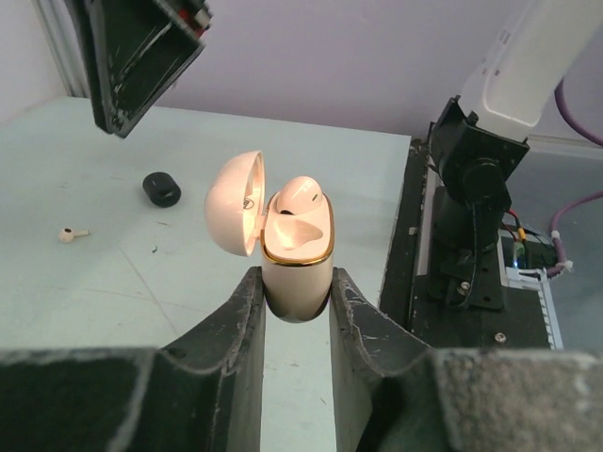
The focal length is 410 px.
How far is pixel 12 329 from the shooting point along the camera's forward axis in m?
0.372

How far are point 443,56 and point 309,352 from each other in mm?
515

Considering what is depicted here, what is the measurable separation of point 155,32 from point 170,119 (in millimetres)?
505

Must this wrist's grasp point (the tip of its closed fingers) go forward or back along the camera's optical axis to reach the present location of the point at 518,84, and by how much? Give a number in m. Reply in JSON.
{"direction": "forward", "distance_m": 0.159}

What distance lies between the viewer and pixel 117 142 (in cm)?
66.2

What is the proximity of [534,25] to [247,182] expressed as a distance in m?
0.278

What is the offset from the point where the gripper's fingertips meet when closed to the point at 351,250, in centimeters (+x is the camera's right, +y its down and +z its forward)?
(5.6, 1.0, 30.1)

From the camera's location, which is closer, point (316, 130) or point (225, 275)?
point (225, 275)

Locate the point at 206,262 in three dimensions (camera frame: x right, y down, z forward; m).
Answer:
(-0.102, 0.039, 0.438)

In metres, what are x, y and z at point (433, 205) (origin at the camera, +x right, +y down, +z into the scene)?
(0.164, -0.025, 0.498)

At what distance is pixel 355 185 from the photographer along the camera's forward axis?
0.554m

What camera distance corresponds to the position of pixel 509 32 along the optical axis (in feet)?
1.004

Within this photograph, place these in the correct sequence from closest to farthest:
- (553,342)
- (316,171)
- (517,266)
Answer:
(553,342)
(517,266)
(316,171)

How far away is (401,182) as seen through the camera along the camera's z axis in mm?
559

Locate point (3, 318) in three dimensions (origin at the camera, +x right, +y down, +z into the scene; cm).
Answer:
(-28.0, 8.7, 38.2)

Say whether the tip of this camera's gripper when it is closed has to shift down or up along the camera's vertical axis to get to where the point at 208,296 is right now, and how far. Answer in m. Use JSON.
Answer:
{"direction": "down", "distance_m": 0.051}

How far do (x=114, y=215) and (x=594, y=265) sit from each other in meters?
0.555

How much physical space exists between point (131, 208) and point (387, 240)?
32.2 cm

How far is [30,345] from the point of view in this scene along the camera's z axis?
1.176ft

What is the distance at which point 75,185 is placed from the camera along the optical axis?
0.564 metres

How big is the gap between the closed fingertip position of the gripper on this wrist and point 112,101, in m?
0.182

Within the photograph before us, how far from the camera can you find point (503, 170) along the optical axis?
347 millimetres

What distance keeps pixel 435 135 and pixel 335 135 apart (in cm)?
29.8

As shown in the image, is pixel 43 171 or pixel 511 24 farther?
pixel 43 171

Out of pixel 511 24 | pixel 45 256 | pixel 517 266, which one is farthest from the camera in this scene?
pixel 45 256

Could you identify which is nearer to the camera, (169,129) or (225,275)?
(225,275)

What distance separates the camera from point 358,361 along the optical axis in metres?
0.069
